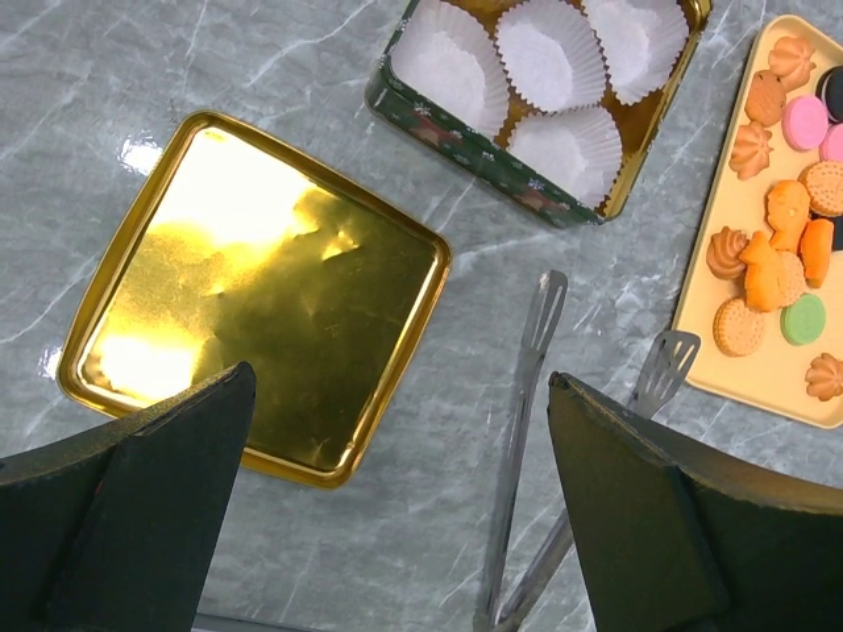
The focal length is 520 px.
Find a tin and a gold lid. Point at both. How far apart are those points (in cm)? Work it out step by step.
Tin: pixel (461, 152), depth ≈ 31.8 cm
Gold lid: pixel (264, 303), depth ≈ 30.9 cm
Gap across the image ≈ 15.2 cm
Depth gap = 31.8 - 30.9 = 0.9 cm
Straight-line distance = √(gap across the image² + depth gap²) = √(15.2² + 0.9²) = 15.2 cm
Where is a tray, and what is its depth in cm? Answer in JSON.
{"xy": [758, 382], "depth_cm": 43.7}
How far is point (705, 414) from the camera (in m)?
0.425
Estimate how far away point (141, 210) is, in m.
0.281
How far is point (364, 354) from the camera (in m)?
0.329
